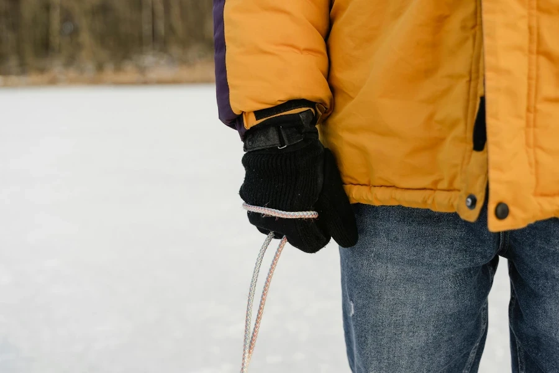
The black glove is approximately 0.132 meters in width.
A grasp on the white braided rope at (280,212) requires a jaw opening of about 0.008 meters.
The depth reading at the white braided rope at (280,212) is 0.918 meters.
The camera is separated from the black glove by 0.915 meters.
